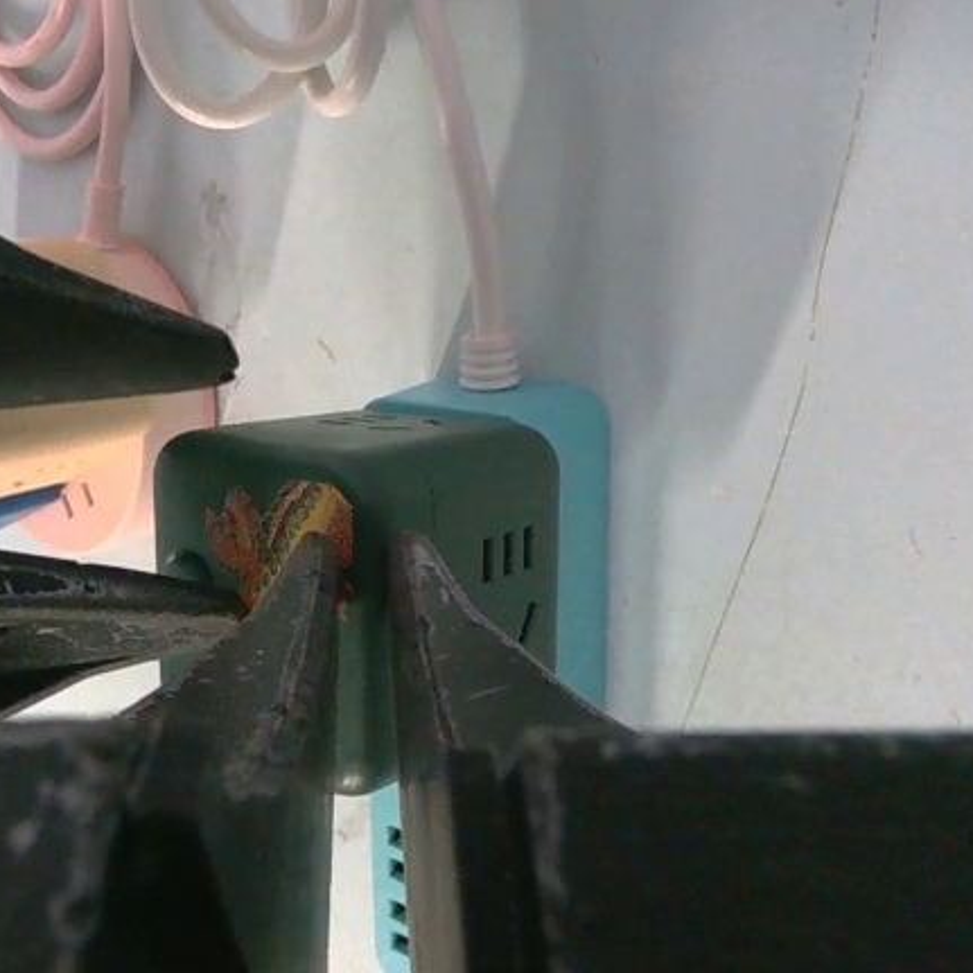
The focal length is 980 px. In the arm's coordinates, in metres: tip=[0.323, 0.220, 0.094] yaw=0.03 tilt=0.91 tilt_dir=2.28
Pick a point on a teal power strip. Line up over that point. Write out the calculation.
Teal power strip: at (549, 407)
Going straight down, the gripper lands at: (389, 538)
Gap right in the picture: about -0.009 m (measured parallel to the ground, though from here the point appears right of the landing spot)
Gap up in the picture: about 0.009 m
Picture right, in the arm's axes = (cos(yaw), sin(yaw)) = (cos(0.03), sin(0.03)) = (1.000, 0.030)
Picture up, in the arm's axes = (-sin(yaw), cos(yaw)) = (-0.030, 1.000)
Move = gap right * picture right + gap up * picture up = -0.009 * (1.000, 0.030) + 0.009 * (-0.030, 1.000) = (-0.009, 0.009) m
Goal = tip + move = (0.323, 0.220) + (-0.009, 0.009) = (0.314, 0.229) m
Distance to move = sqrt((-0.009)^2 + 0.009^2) = 0.013 m
Lined up already (within 0.02 m)? 0.013 < 0.02, so yes
